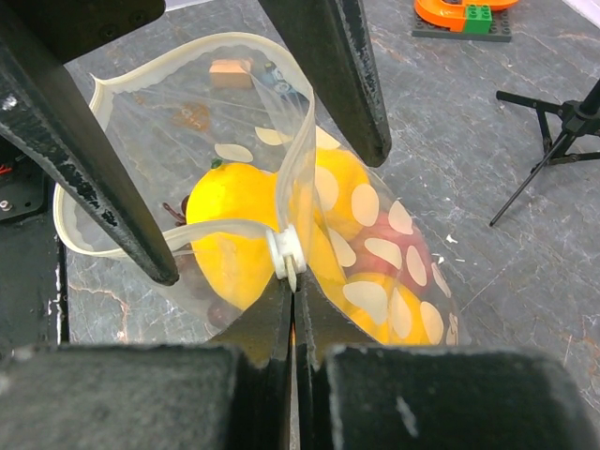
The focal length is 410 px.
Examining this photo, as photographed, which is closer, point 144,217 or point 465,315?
point 144,217

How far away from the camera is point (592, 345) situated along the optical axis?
0.323m

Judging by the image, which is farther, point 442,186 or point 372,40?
point 372,40

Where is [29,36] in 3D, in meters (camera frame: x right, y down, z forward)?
(-0.063, -0.044, 0.093)

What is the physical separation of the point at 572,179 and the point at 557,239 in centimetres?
7.9

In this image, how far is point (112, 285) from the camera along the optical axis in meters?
0.369

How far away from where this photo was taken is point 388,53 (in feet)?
1.733

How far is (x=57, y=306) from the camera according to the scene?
36.0 centimetres

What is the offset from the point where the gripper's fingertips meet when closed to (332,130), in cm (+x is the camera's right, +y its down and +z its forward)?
(3.9, -12.4, 30.8)

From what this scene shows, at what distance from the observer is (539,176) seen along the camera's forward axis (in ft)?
1.355

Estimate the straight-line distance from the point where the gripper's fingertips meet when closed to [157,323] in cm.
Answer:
24.1

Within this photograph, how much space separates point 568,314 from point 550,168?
16.1cm

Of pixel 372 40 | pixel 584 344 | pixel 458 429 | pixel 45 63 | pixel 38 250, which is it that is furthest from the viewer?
pixel 372 40

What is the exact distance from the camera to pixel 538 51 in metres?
0.520

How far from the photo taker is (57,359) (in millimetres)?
33

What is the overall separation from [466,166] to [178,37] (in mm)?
426

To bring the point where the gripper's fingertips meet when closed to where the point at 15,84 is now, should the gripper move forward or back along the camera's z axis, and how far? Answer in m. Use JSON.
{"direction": "back", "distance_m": 0.076}

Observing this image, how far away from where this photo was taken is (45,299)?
0.363 m

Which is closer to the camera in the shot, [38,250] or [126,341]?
[126,341]

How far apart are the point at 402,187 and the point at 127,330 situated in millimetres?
291

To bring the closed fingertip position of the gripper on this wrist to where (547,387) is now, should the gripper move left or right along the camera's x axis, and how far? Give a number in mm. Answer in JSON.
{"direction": "right", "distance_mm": 22}

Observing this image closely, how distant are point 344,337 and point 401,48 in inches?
21.03

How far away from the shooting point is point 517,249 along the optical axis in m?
0.370

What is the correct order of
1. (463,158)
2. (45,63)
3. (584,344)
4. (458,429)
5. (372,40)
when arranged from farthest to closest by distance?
(372,40) > (463,158) > (584,344) > (45,63) > (458,429)

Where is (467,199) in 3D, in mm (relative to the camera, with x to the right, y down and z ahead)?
(166, -26, 402)

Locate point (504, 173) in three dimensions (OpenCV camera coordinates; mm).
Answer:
(211, -53, 417)

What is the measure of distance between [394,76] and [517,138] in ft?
0.536
